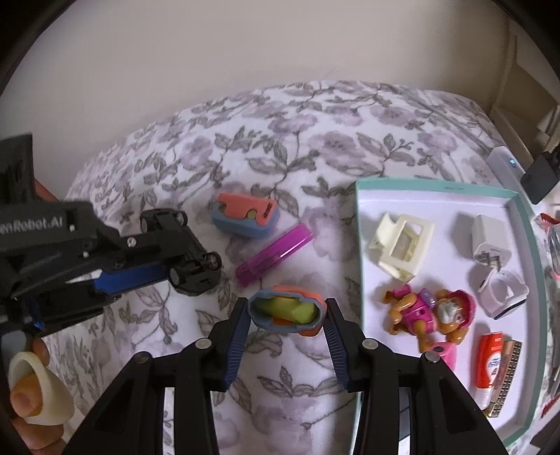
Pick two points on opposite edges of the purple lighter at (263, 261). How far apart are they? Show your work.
Real size ≈ 8.1 cm
Opposite edges: (238, 279), (309, 229)
Size in the image = √((309 - 238)² + (279 - 229)²) = 87 px
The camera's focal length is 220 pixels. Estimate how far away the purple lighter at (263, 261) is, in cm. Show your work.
Distance from the camera = focal length × real size / size in the image = 220 × 8.1 / 87 = 20.5 cm
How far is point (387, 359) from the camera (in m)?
0.066
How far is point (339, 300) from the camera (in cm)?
18.0
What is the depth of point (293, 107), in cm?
30.0
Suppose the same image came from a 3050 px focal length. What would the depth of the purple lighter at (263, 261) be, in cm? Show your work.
Distance from the camera = focal length × real size / size in the image = 3050 × 8.1 / 87 = 284.0 cm
